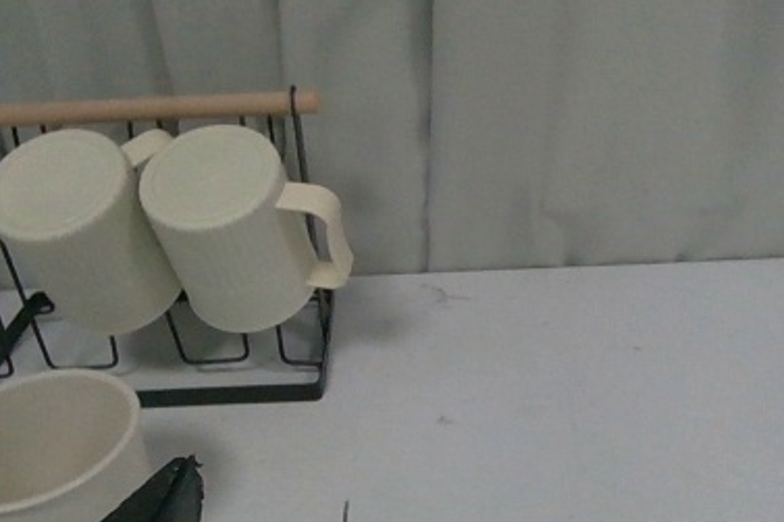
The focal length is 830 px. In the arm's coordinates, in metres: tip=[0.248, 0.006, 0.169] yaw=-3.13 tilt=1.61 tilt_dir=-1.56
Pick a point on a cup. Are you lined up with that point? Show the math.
Cup: at (42, 454)
Spot straight below the gripper: below the picture
Error right in the picture ~ -0.211 m
Error up in the picture ~ 0.244 m
Picture right, in the arm's axes = (cos(yaw), sin(yaw)) = (cos(-3.13), sin(-3.13)) = (-1.000, -0.012)
Picture up, in the arm's axes = (-sin(yaw), cos(yaw)) = (0.012, -1.000)
Move = error right * picture right + error up * picture up = -0.211 * (-1.000, -0.012) + 0.244 * (0.012, -1.000) = (0.214, -0.241) m
New position = tip + move = (0.248, 0.006) + (0.214, -0.241) = (0.462, -0.235) m
Distance to move = sqrt(0.214**2 + (-0.241)**2) = 0.322 m
Lined up (within 0.02 m)? 0.322 >= 0.02, so no
